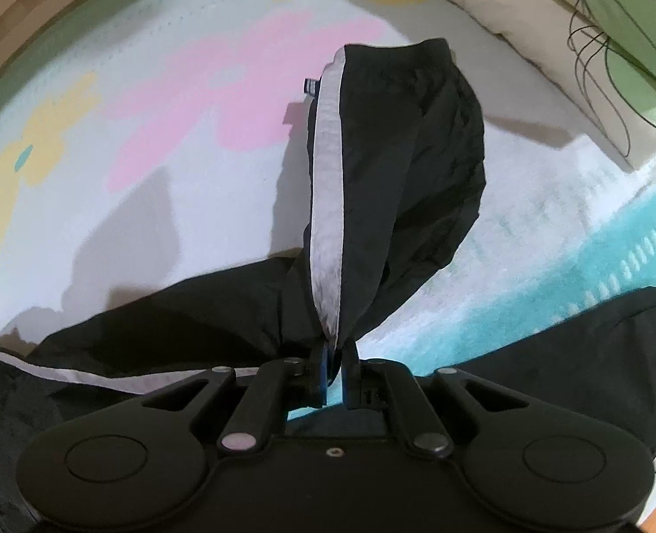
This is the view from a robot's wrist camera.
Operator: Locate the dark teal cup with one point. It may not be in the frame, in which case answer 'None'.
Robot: None
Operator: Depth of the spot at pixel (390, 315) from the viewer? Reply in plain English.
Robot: It's roughly 7.1 inches from the lens.
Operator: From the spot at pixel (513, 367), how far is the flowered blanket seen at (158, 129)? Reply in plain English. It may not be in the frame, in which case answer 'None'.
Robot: It's about 13.5 inches.
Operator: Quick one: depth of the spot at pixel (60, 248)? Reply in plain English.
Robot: About 9.4 inches from the camera.
